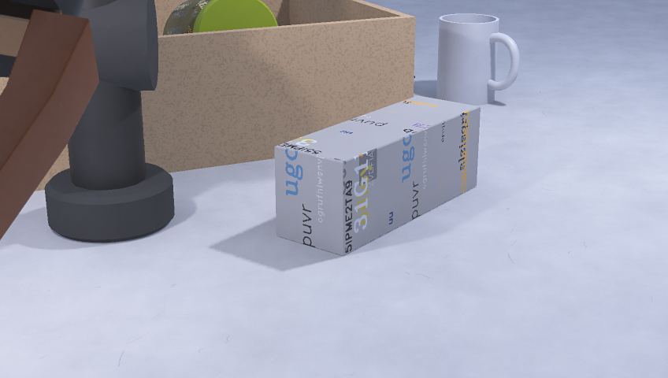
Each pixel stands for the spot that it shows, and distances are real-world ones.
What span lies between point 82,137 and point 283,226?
15.8 centimetres

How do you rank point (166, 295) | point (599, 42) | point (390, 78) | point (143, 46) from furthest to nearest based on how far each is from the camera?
point (599, 42)
point (390, 78)
point (143, 46)
point (166, 295)

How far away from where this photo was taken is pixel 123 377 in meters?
0.540

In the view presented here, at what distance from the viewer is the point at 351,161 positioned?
68.0 cm

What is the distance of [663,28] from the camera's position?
60.46 inches

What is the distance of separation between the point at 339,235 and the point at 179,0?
1.737ft

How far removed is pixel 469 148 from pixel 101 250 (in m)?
0.306

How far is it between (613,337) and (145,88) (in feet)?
1.198

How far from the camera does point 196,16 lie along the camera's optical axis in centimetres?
91.3

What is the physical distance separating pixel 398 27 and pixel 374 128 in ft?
0.672

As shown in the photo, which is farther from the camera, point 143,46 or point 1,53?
point 143,46

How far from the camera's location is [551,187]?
32.82 inches

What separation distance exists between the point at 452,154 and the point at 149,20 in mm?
261

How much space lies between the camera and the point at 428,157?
2.500 ft

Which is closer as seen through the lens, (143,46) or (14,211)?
(14,211)

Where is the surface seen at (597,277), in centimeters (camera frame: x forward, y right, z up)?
(66.2, 17.6, -5.9)

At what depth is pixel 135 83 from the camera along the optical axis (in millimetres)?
703

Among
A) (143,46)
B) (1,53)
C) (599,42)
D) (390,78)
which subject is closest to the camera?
(1,53)

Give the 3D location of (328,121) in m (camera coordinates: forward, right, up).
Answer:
(0.923, -0.006, 0.063)

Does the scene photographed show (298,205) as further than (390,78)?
No

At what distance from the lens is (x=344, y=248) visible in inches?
27.37

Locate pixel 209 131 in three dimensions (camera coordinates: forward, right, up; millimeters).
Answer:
(876, -110, 51)

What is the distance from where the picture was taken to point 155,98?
2.775 ft
